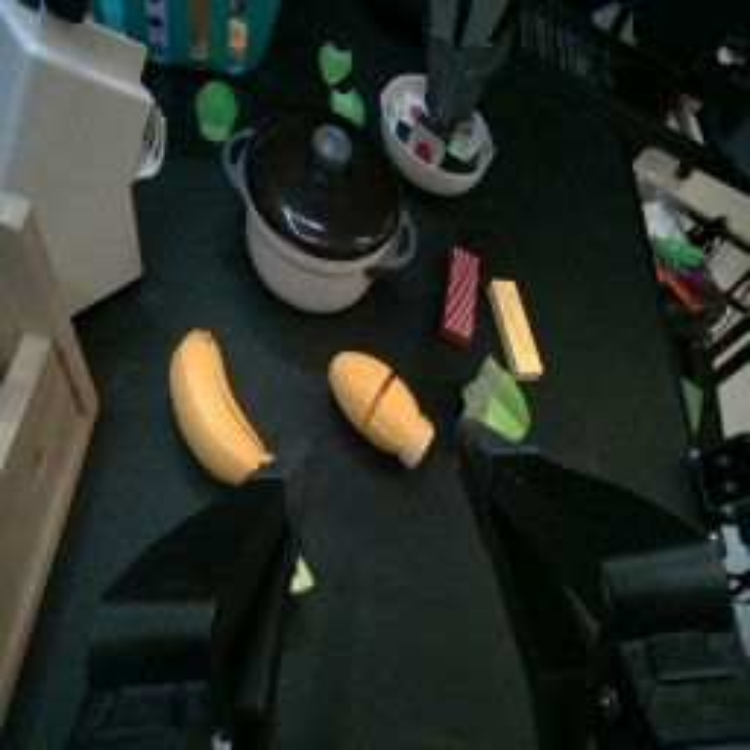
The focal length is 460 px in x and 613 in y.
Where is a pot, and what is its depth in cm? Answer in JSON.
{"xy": [326, 221], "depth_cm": 27.4}
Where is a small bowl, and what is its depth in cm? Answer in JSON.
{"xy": [432, 177], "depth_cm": 37.5}
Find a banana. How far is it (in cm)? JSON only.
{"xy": [209, 417], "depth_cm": 24.2}
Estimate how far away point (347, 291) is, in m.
0.30
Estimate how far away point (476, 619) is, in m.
0.26
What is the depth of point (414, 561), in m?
0.27
